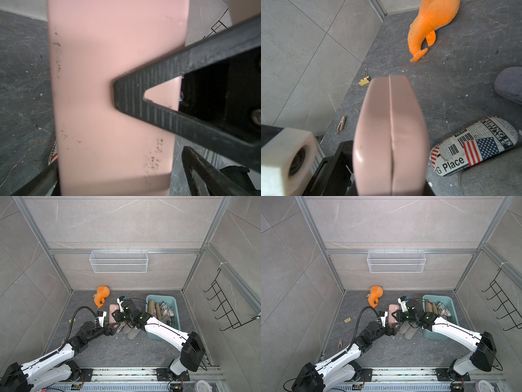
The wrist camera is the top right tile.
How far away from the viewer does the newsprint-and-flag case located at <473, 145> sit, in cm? 22.4cm
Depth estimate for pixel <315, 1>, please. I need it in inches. 17.7in
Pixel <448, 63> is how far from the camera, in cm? 34.2cm
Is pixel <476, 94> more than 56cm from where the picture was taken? No
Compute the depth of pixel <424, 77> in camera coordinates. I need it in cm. 37.1cm
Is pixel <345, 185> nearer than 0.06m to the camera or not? No
